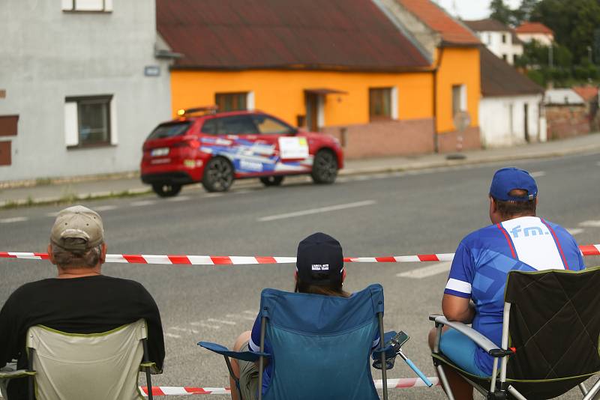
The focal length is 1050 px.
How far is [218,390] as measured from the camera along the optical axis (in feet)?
19.9

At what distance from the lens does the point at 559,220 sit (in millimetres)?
15469

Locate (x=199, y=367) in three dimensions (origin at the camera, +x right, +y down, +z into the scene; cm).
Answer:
(-68, 113, 710)

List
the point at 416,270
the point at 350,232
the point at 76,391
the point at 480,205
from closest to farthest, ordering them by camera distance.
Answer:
the point at 76,391
the point at 416,270
the point at 350,232
the point at 480,205

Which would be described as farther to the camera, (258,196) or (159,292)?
(258,196)

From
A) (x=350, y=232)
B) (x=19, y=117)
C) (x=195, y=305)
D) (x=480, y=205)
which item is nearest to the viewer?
(x=195, y=305)

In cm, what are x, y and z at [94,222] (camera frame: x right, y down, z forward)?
(-85, 9, 434)

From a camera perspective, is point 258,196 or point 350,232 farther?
point 258,196

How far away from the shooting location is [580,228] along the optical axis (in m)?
14.4

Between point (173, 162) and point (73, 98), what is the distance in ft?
21.3

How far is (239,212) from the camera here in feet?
56.7

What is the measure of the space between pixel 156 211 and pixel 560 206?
22.4ft

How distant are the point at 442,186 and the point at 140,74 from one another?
9.63 meters

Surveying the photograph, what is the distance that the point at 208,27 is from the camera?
1230 inches

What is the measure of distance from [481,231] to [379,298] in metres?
0.79

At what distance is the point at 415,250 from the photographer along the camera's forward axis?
12.6 metres

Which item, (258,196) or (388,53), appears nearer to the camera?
(258,196)

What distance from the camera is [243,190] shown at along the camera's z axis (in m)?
22.2

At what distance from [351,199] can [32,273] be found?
903cm

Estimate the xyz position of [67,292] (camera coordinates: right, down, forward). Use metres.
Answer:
(-0.97, 0.39, 4.37)

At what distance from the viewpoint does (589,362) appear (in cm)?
483

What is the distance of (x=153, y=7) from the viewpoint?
90.5 ft

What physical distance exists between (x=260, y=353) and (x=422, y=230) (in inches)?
401
